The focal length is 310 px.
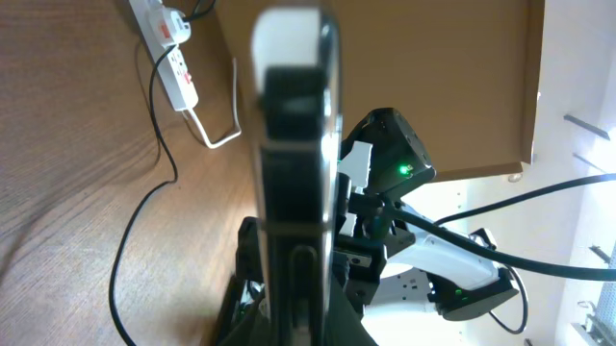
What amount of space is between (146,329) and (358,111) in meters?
0.72

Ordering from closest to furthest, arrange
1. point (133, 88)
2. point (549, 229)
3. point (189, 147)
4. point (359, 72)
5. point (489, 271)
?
point (489, 271)
point (133, 88)
point (189, 147)
point (359, 72)
point (549, 229)

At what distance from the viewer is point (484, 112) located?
85.3cm

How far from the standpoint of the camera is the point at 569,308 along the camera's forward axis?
114.25 inches

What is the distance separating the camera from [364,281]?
0.22m

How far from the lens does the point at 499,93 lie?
82.5 centimetres

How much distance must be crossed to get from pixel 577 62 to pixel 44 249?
319.9 cm

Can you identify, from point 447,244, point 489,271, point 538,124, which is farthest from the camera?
point 538,124

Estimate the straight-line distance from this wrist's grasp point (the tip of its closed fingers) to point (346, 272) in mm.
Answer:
109

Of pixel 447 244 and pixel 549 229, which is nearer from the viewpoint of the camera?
pixel 447 244

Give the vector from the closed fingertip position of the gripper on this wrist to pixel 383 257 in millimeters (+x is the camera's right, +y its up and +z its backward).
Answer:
(52, -23, -118)

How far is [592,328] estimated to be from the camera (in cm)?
264.7

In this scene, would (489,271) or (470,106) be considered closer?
(489,271)

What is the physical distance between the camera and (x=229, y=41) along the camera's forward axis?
86.9 cm

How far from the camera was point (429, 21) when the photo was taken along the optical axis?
2.521 feet

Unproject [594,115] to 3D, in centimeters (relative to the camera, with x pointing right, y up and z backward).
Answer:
(227.9, 46.2, -246.5)

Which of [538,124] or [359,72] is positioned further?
[538,124]

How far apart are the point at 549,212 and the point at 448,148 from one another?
2658 mm

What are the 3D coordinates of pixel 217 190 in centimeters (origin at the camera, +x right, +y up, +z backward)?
(-18.5, -3.5, -63.4)

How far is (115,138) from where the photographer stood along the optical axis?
1.241 ft

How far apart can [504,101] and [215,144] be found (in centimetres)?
75.7

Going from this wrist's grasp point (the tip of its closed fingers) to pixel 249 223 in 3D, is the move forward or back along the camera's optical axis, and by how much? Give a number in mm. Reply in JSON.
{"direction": "forward", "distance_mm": 119}

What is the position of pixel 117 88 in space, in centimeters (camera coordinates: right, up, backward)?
(-24.4, 10.9, -39.7)

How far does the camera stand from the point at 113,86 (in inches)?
15.36

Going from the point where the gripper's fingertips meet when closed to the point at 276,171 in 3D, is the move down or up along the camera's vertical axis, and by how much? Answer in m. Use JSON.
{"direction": "up", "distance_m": 0.034}

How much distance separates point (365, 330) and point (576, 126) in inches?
130.19
